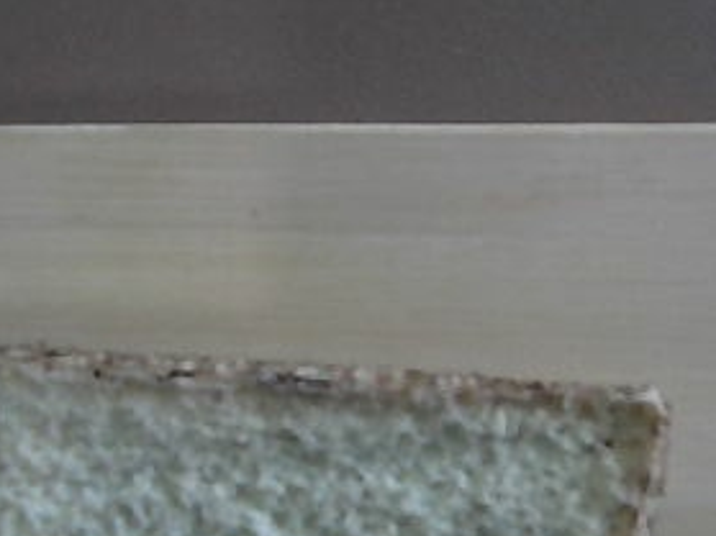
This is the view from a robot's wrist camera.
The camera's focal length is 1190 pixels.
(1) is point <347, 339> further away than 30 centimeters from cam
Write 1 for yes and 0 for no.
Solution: 0
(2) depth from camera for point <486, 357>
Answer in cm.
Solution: Approximately 17.1 centimeters.
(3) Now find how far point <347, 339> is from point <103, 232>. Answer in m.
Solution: Approximately 0.041 meters.
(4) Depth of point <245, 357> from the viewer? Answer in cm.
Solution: Approximately 17.7 centimeters.
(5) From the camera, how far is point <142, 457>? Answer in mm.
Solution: Approximately 163 millimeters.
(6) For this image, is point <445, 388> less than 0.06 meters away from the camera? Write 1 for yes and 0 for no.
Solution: 0
